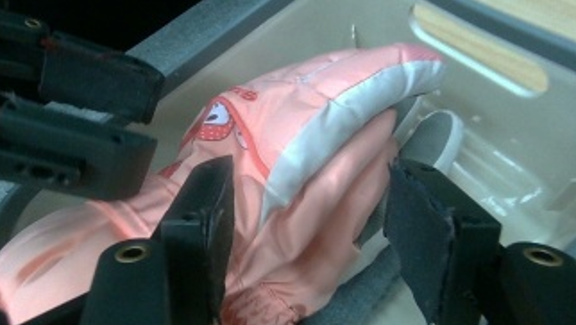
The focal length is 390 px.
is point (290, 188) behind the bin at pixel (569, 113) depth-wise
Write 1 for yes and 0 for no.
0
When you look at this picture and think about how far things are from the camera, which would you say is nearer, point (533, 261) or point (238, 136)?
Point (533, 261)
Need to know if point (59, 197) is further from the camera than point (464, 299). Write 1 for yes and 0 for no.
1
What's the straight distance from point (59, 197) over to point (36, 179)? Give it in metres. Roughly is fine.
Roughly 0.15 m
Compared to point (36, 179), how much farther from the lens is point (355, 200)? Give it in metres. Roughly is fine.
Roughly 0.07 m
